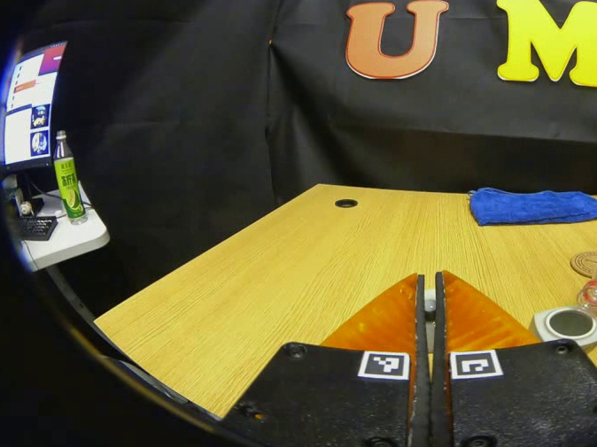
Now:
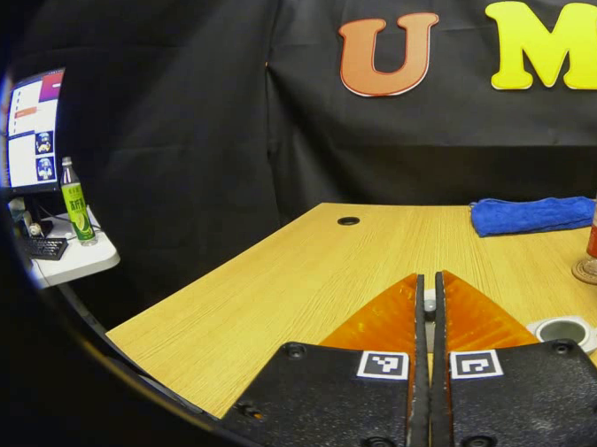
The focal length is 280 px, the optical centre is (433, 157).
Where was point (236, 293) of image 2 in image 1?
[230, 275]
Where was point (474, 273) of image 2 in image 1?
[473, 262]
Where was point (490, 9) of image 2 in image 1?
[501, 0]
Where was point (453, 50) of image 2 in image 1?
[461, 38]
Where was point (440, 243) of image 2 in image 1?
[439, 230]
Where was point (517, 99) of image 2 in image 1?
[522, 91]
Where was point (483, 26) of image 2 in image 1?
[493, 17]
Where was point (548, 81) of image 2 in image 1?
[554, 76]
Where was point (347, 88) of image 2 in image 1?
[352, 70]
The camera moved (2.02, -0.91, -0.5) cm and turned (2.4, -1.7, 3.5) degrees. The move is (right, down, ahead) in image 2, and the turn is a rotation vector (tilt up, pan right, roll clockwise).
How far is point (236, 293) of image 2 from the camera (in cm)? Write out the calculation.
In image 1: (230, 275)
Lens distortion: too large to triangulate
Estimated depth: about 23.9 cm
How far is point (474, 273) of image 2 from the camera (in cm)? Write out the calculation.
In image 1: (473, 262)
Lens distortion: too large to triangulate
Estimated depth: about 34.9 cm
